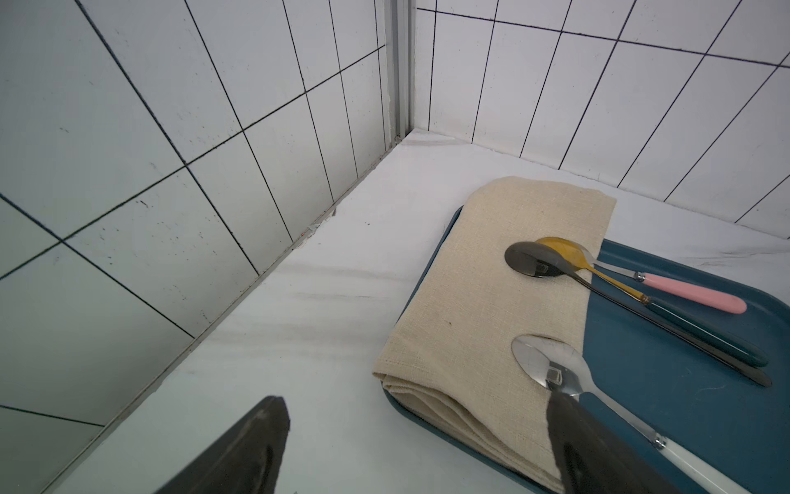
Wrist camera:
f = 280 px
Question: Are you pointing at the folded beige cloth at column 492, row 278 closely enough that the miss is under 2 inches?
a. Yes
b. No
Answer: b

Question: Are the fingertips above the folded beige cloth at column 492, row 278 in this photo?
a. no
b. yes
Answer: a

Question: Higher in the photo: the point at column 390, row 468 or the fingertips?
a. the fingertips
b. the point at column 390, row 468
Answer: a

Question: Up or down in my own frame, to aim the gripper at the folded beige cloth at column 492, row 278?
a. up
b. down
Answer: b

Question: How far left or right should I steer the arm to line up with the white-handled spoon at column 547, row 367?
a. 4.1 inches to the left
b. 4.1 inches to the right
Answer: b

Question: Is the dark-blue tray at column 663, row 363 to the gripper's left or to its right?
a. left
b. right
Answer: b

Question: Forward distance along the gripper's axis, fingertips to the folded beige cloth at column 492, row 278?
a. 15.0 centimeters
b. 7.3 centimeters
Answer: a

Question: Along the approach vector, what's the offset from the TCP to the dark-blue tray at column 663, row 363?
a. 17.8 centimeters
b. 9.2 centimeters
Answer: b

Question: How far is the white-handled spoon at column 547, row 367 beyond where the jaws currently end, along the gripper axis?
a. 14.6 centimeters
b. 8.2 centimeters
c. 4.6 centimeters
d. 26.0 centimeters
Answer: b

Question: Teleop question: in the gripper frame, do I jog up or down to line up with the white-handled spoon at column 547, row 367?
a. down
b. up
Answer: a

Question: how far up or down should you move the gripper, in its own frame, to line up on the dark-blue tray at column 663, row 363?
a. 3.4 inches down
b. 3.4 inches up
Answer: a

